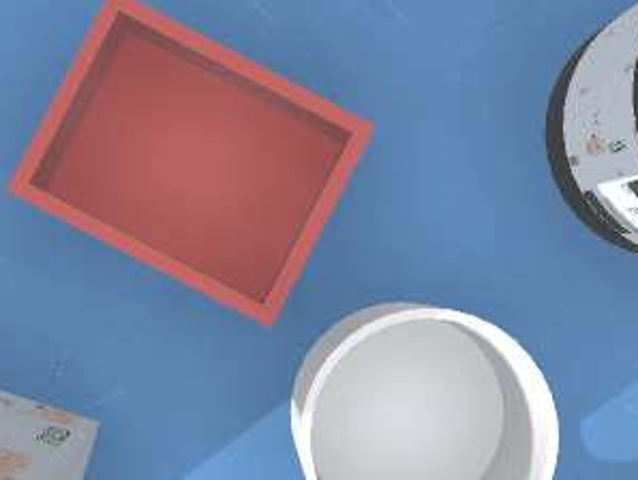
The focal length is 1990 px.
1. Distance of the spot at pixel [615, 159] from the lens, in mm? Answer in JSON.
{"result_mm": 585}
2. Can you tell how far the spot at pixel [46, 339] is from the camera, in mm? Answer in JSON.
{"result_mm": 693}
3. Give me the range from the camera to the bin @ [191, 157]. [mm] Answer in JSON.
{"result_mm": 692}
